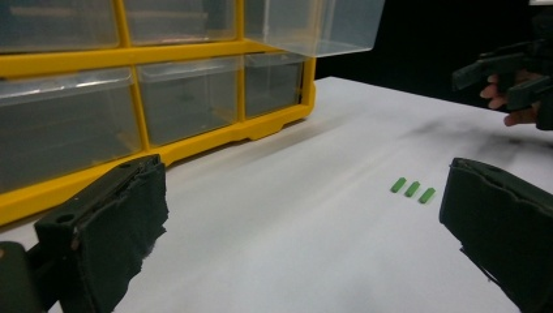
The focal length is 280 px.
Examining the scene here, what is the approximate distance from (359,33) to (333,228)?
20.1 centimetres

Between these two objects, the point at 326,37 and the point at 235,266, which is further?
the point at 326,37

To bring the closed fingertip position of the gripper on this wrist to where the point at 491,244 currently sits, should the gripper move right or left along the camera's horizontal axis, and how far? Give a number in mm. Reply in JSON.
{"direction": "right", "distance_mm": 47}

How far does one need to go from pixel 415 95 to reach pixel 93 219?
64.6cm

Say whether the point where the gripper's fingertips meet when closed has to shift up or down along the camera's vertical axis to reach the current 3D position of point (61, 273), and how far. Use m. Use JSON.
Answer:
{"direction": "down", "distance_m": 0.016}

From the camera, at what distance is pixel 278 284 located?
0.18 metres

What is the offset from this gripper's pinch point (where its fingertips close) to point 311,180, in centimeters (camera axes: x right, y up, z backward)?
(2.6, -1.7, -17.6)

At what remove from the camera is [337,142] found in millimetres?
375

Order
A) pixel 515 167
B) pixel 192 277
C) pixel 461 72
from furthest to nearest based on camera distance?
pixel 461 72
pixel 515 167
pixel 192 277

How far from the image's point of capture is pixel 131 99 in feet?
0.81

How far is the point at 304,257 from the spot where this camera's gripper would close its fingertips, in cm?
10.8

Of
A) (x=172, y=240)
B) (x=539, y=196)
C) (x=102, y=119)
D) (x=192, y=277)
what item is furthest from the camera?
(x=102, y=119)

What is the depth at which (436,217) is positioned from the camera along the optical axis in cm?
24.6

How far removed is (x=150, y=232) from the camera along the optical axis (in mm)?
81

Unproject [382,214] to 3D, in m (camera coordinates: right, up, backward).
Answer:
(0.092, -0.050, -0.246)

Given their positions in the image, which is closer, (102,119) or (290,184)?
(102,119)

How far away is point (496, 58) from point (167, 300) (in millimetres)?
447

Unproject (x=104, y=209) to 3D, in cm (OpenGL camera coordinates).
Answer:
(-3.8, -1.2, -6.3)

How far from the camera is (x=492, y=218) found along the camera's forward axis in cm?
7.4

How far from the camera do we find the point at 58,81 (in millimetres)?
200

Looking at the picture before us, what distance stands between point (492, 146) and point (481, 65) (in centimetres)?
11.0

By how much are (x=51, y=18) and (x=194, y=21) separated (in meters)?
0.11

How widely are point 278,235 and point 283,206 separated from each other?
3.6 centimetres

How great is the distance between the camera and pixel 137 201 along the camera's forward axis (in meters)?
0.07

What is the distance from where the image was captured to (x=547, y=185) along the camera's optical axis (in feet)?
0.99

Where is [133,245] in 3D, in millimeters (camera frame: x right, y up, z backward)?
(-37, -23, -73)

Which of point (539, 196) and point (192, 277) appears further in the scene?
point (192, 277)
